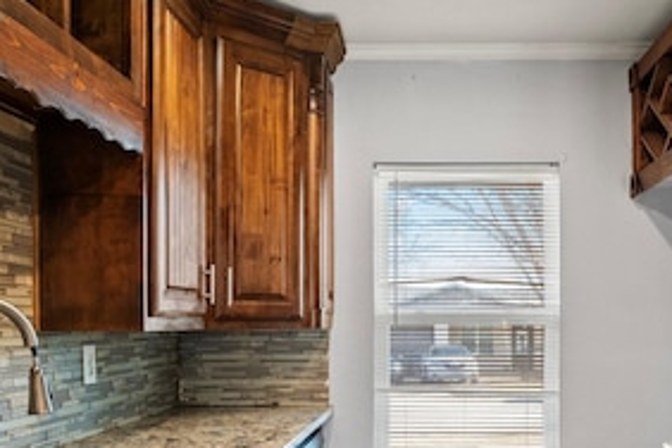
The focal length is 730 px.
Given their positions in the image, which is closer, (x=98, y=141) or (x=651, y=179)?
(x=98, y=141)

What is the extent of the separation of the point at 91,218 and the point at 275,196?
0.79 metres

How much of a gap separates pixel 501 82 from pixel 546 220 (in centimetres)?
63

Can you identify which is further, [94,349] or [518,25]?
[518,25]

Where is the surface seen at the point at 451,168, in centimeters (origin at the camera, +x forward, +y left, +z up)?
(324, -52, 24)

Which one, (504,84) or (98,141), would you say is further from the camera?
(504,84)

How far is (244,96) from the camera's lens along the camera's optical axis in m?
2.87

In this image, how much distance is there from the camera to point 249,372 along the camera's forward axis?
10.5 ft

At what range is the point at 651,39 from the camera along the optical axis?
307 centimetres

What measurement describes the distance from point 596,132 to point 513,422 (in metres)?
1.32

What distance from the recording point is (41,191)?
2.27 meters

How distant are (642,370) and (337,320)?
4.46 feet

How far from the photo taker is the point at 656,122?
3046 millimetres

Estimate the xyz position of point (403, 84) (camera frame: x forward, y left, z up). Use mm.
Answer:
(3306, -313, 591)

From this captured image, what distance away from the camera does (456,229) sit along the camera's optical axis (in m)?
3.20

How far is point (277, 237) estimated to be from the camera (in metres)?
2.83

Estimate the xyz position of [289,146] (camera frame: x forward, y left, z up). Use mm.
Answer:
(2908, 160, 279)

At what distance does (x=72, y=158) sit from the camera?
89.4 inches

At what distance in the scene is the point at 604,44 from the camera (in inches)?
123

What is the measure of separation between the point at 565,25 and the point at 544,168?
582 millimetres

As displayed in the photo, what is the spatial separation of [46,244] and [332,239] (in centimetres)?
125
